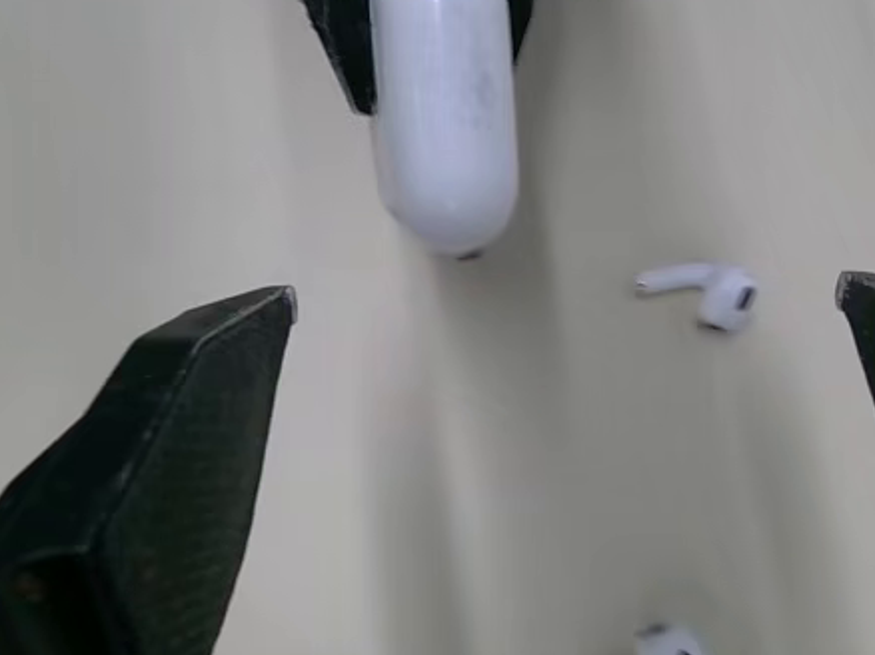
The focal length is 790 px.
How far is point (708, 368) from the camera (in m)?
0.198
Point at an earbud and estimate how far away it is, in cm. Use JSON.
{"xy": [730, 286], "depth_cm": 20.2}
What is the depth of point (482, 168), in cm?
11.2
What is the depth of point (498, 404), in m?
0.191
